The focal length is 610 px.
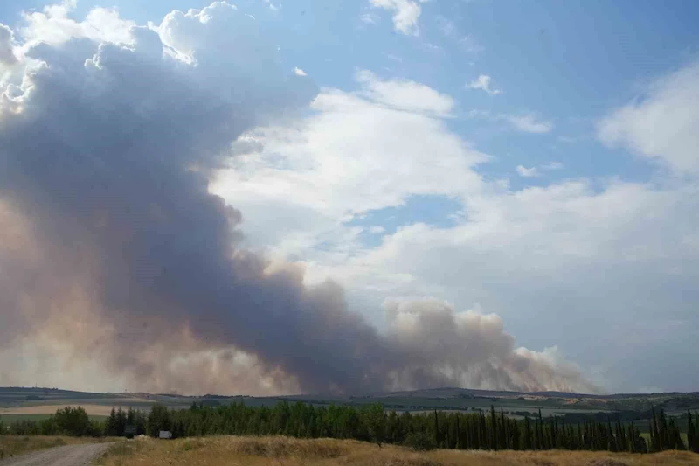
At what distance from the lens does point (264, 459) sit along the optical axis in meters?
45.1

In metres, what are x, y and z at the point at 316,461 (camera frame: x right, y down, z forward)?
(-2.66, 18.48, 49.09)

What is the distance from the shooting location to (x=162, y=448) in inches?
2564

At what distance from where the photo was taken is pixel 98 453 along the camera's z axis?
59750 mm

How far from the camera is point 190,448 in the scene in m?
57.5

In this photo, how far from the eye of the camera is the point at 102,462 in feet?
160

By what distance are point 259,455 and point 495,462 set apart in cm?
3392

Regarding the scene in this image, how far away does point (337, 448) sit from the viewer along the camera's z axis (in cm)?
6662

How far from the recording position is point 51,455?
6097 centimetres

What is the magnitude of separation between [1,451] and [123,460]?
80.3 feet

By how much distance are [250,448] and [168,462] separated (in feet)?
48.8

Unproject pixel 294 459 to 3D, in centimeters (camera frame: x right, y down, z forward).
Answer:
(-425, 1763, 4719)

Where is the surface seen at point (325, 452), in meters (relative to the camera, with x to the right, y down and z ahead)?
(-2.45, 22.39, 61.84)

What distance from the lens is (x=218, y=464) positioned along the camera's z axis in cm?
4006

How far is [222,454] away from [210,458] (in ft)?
12.0

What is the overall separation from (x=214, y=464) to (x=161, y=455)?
10.5 metres

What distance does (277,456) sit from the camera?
163ft
